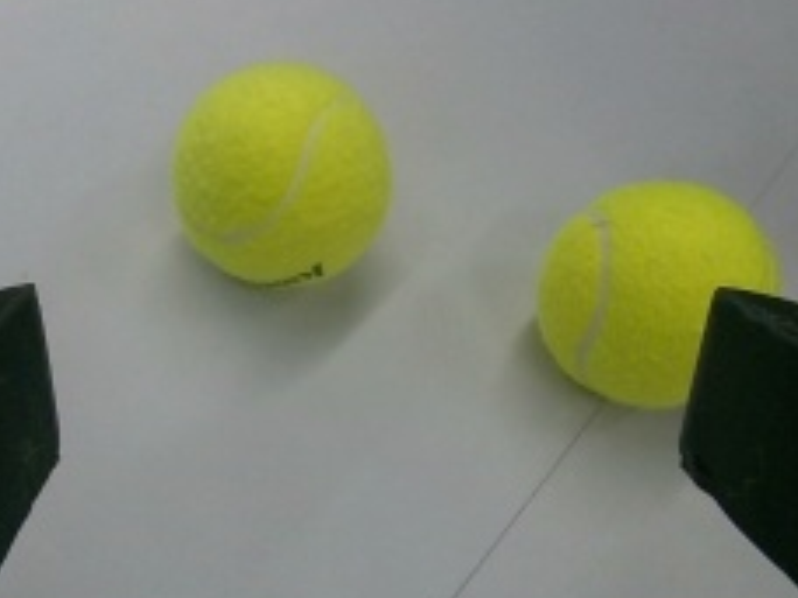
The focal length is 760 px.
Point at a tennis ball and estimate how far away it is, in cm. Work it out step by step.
Pixel: (663, 243)
Edge pixels: (571, 376), (722, 196)
Size in the image = sqrt((722 - 571)**2 + (376 - 196)**2) = 235 px
Actual size ~ 6.4 cm
Distance from the camera = focal length * actual size / size in the image = 760 * 6.4 / 235 = 20.7 cm
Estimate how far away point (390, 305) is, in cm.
25.5
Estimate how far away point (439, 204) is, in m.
0.284
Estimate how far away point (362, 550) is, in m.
0.209
